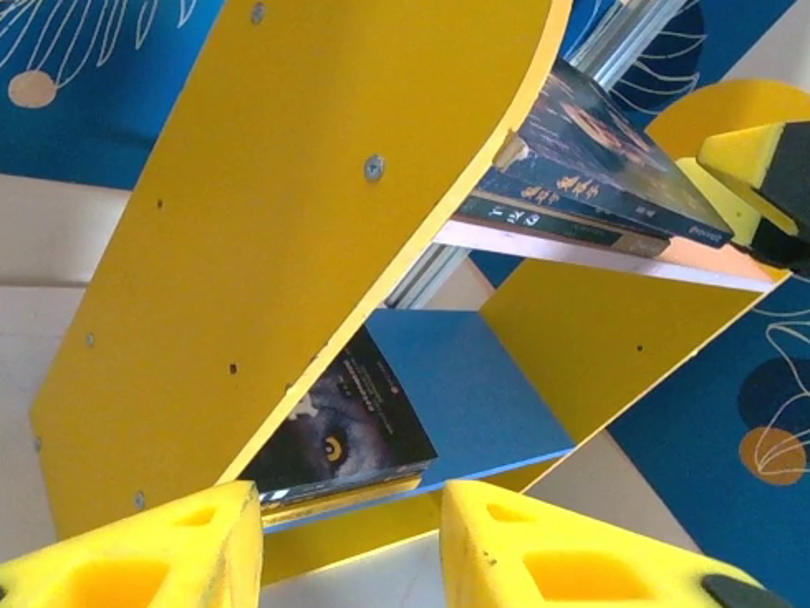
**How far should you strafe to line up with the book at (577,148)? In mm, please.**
102 mm right, approximately.

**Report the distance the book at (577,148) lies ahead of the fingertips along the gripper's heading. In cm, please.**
Around 21.4 cm forward.

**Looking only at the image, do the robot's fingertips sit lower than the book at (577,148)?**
Yes.

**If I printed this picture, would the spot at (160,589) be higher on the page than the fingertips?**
No.

